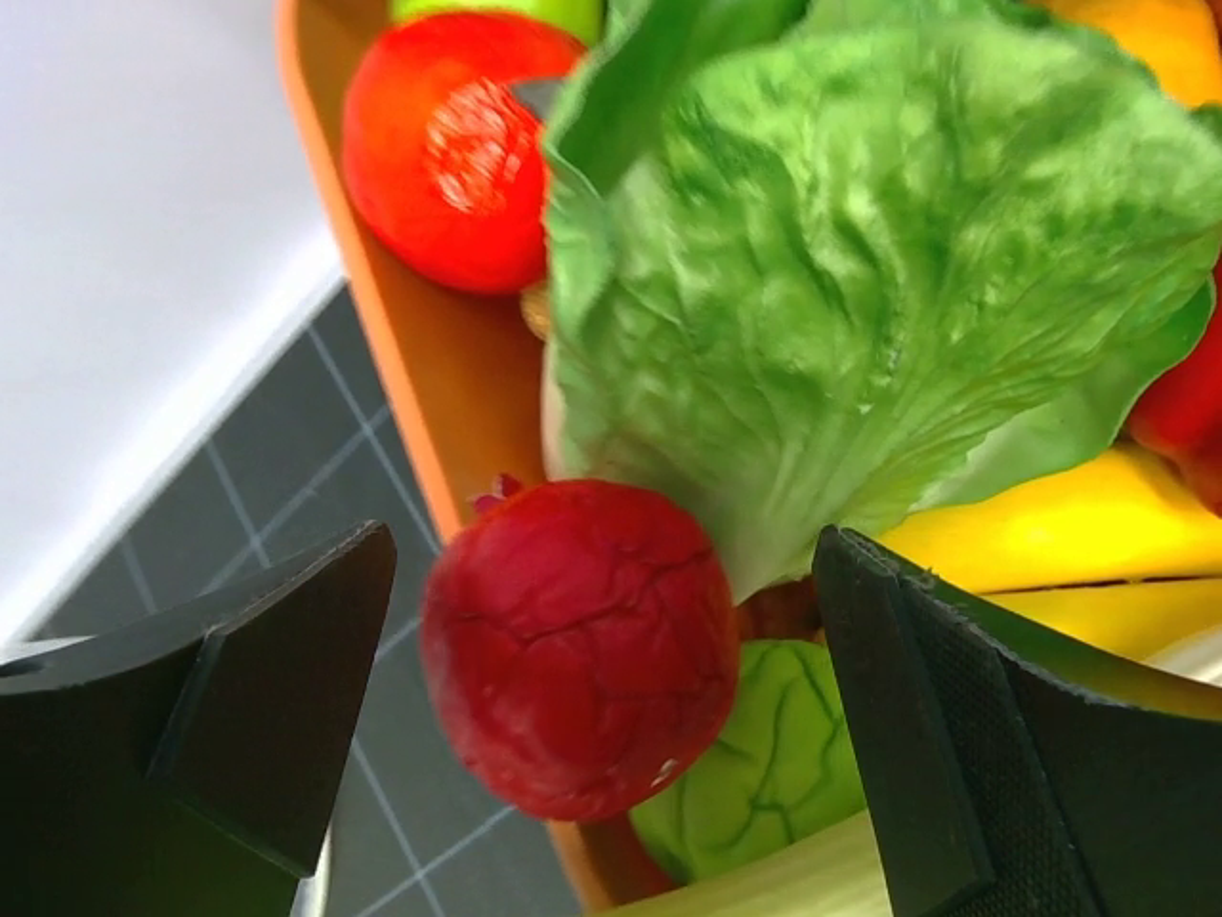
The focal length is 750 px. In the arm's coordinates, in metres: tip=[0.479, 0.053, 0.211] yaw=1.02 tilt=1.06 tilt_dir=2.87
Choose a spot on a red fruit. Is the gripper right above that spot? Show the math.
Red fruit: pixel (579, 629)
Where the gripper would land: (600, 547)
Error right in the picture ≈ 0.005 m, ignoring height (the point only appears left of the landing spot because of the viewpoint)
Error up in the picture ≈ -0.014 m
Picture right, in the arm's axes = (cos(yaw), sin(yaw)) = (cos(1.02), sin(1.02)) = (0.523, 0.852)
Picture up, in the arm's axes = (-sin(yaw), cos(yaw)) = (-0.852, 0.523)
Move = error right * picture right + error up * picture up = 0.005 * (0.523, 0.852) + (-0.014) * (-0.852, 0.523) = (0.015, -0.003) m
Target = tip + move = (0.479, 0.053) + (0.015, -0.003) = (0.494, 0.050) m
Distance to move = sqrt(0.015^2 + (-0.003)^2) = 0.015 m
Lined up (within 0.02 m)? 0.015 < 0.02, so yes
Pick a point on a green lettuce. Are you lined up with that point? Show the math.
Green lettuce: pixel (884, 253)
Where the gripper would land: (600, 547)
Error right in the picture ≈ 0.057 m
Error up in the picture ≈ 0.045 m
Picture right, in the arm's axes = (cos(yaw), sin(yaw)) = (cos(1.02), sin(1.02)) = (0.523, 0.852)
Picture up, in the arm's axes = (-sin(yaw), cos(yaw)) = (-0.852, 0.523)
Move = error right * picture right + error up * picture up = 0.057 * (0.523, 0.852) + 0.045 * (-0.852, 0.523) = (-0.009, 0.072) m
Target = tip + move = (0.479, 0.053) + (-0.009, 0.072) = (0.470, 0.125) m
Distance to move = sqrt((-0.009)^2 + 0.072^2) = 0.073 m
Lined up (within 0.02 m)? 0.073 >= 0.02, so no
